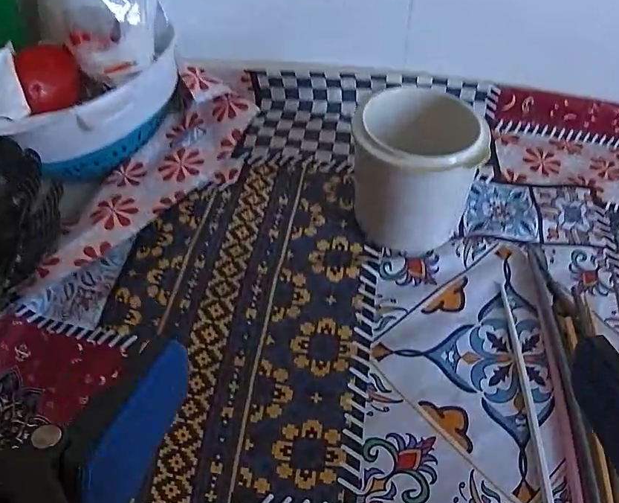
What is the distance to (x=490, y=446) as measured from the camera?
240mm

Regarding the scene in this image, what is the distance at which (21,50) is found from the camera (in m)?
0.29

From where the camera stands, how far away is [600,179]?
370 mm

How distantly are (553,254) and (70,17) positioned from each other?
424mm

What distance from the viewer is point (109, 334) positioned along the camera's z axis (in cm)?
30.1

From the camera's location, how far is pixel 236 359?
28.8 cm

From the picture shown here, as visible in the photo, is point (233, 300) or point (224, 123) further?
point (224, 123)

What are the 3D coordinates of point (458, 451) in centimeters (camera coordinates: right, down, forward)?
(8.3, 12.0, 24.1)

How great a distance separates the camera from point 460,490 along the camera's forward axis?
0.23 meters

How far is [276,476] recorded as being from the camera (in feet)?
0.79

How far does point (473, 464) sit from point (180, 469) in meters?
0.17

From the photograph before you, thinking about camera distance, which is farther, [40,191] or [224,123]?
[224,123]

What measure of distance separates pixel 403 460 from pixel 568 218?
246mm

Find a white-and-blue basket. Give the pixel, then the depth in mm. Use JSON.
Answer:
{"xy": [96, 111], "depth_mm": 305}

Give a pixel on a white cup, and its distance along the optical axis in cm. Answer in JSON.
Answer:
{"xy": [420, 170], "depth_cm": 26.4}

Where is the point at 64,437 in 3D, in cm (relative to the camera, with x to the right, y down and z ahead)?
(-4.9, 3.7, 7.6)

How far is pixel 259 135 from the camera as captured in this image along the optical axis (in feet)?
1.40

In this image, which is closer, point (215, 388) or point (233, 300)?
point (215, 388)

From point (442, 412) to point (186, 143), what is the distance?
0.30 metres
